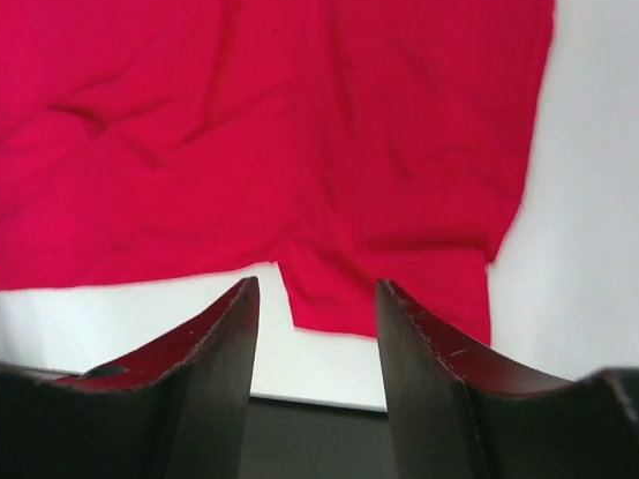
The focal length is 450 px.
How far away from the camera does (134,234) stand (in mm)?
442

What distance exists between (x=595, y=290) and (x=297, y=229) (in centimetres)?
22.1

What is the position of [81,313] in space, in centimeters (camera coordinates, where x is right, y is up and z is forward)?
(-26.9, -8.3, 50.6)

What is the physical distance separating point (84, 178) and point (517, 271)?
0.405 m

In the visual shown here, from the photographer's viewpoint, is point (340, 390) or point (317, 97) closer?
point (317, 97)

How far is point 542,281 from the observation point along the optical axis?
1.033 feet

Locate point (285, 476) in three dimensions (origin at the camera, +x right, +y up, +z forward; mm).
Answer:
(-33, -232, 443)

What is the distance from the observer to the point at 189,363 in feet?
0.261

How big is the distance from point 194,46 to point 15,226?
1.031 ft

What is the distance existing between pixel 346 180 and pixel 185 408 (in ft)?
0.940

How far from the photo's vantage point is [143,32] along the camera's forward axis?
377 mm

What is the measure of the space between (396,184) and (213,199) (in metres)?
0.162

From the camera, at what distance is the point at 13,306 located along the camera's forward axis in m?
0.548

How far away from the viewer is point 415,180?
32.7cm

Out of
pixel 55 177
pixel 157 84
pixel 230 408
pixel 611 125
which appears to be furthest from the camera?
pixel 55 177

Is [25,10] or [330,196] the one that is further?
[25,10]

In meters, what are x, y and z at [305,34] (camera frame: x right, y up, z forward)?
(-0.011, 0.152, 0.331)

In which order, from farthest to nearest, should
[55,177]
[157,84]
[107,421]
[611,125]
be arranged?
[55,177] > [157,84] > [611,125] > [107,421]

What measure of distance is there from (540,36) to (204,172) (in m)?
0.273

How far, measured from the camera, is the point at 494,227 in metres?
0.312

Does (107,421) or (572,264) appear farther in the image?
(572,264)

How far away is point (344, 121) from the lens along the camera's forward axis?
33.3 centimetres

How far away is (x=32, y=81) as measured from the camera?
17.42 inches
